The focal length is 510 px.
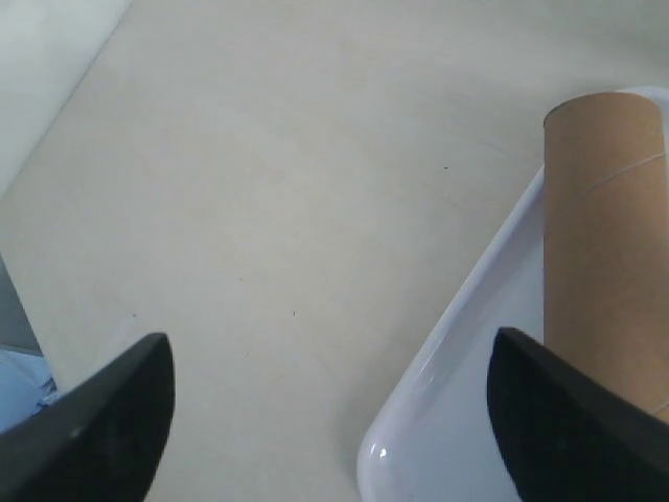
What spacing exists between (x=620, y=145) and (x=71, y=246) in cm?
53.4

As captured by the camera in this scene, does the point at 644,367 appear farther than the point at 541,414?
Yes

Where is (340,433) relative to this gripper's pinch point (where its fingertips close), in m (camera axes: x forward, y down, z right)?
(0.183, 0.087, 0.005)

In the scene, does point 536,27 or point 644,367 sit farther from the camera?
point 536,27

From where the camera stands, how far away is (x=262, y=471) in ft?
1.057

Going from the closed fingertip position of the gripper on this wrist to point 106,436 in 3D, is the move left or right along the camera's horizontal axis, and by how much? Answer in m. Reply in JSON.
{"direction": "left", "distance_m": 0.038}

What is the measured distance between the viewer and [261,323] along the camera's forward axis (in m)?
0.370

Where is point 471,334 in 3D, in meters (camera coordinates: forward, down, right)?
(0.279, 0.056, 0.075)

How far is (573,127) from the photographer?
24.4 centimetres

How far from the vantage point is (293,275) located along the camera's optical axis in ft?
1.218

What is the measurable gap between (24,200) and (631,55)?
69.4 centimetres

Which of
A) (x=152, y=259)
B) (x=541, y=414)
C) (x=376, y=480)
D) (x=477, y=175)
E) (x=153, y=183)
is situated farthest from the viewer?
(x=153, y=183)

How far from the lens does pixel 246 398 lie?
35.1cm

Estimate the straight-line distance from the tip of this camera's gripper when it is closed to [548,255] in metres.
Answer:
0.154

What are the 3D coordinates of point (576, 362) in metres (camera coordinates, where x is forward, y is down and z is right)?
(0.206, 0.053, 0.097)

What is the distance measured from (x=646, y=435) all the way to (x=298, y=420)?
271 mm

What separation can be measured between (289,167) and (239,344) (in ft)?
0.475

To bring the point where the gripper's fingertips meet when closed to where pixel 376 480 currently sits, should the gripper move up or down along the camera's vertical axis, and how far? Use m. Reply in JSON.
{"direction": "down", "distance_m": 0.101}

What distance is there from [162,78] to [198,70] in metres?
0.063

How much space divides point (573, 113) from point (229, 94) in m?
0.350

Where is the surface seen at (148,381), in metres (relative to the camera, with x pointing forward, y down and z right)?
(0.104, 0.030, -0.037)

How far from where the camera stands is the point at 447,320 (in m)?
0.283

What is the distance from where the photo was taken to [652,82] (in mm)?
282

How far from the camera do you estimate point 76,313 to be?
50.8 cm

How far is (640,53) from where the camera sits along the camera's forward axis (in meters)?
0.292

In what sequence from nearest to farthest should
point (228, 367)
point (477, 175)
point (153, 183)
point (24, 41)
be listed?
point (477, 175) < point (228, 367) < point (153, 183) < point (24, 41)

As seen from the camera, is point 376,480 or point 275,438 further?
point 275,438
